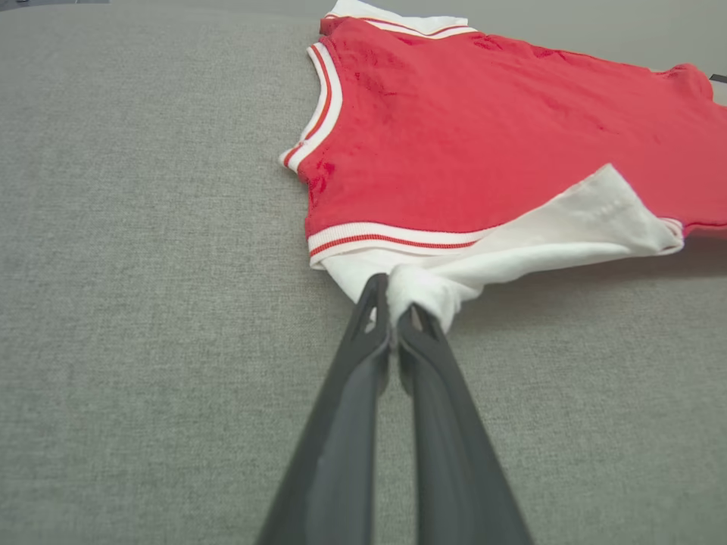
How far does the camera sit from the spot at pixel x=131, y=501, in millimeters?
131 mm.
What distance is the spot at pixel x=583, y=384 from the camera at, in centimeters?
Somewhere near 17.0 cm.
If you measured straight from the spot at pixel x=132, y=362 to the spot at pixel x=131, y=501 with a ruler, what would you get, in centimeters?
Just about 5.0 cm.
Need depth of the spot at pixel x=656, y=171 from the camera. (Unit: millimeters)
The depth is 258 mm.
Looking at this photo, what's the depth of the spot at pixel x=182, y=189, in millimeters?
Looks like 200 mm.
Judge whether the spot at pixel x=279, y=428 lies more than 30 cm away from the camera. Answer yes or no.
no
